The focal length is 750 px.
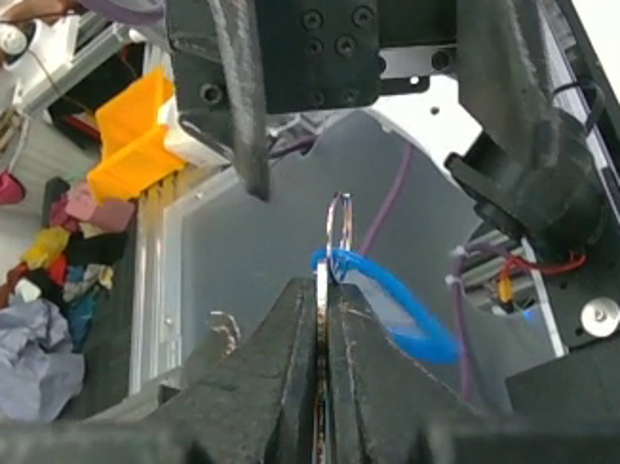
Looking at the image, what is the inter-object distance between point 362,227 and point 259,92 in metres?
0.593

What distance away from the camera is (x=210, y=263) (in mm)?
886

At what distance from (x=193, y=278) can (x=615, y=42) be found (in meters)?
0.529

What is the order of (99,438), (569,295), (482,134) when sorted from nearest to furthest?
(99,438) → (482,134) → (569,295)

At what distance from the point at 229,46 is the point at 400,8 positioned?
2.92 inches

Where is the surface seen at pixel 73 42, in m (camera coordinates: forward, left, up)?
(1.340, 0.423, 0.339)

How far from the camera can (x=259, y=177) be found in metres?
0.159

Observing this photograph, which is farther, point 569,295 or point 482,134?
point 569,295

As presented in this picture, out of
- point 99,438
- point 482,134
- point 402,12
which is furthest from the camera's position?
point 482,134

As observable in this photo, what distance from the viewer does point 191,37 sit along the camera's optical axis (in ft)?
0.642

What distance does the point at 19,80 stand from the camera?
140.3cm

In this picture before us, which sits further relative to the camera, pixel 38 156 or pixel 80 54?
pixel 38 156

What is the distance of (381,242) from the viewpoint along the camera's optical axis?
2.357ft

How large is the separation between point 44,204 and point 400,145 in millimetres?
2264

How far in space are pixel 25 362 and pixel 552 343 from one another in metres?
2.085

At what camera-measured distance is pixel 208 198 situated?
0.943 meters

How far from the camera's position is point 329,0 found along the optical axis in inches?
8.28

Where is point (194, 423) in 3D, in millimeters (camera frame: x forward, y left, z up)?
(81, 12, -20)

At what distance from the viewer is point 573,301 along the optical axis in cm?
56.2

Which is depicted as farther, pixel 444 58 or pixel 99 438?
pixel 444 58

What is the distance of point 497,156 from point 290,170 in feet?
1.289

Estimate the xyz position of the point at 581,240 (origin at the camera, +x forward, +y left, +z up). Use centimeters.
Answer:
(55.4, -20.3, -0.6)

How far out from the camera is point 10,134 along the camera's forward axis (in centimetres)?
266.1
